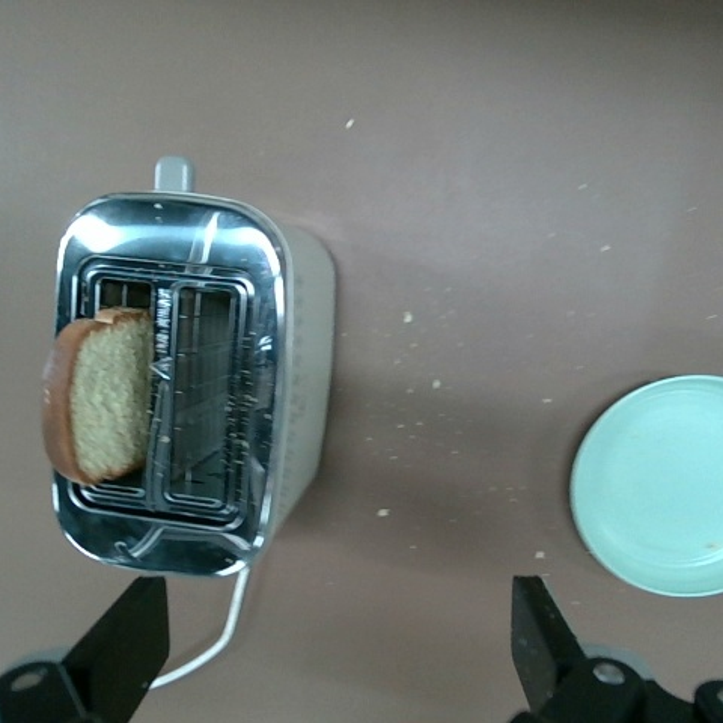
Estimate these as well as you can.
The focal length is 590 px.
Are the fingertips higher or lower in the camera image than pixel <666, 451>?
lower
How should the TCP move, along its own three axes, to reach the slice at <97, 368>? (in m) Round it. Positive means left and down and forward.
[0.16, -0.05, 0.18]
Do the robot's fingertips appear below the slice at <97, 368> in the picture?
yes
